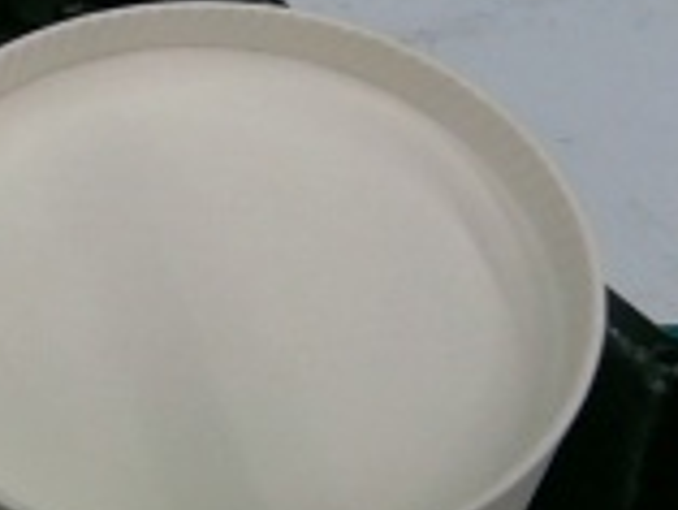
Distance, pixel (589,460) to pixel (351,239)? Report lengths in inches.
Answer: About 1.1 inches.
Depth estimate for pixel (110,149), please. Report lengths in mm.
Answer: About 83 millimeters.
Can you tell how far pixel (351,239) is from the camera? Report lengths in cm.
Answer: About 8.2 centimeters.
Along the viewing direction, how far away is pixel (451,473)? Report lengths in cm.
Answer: About 7.1 centimeters.
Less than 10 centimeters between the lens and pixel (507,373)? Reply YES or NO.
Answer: YES.
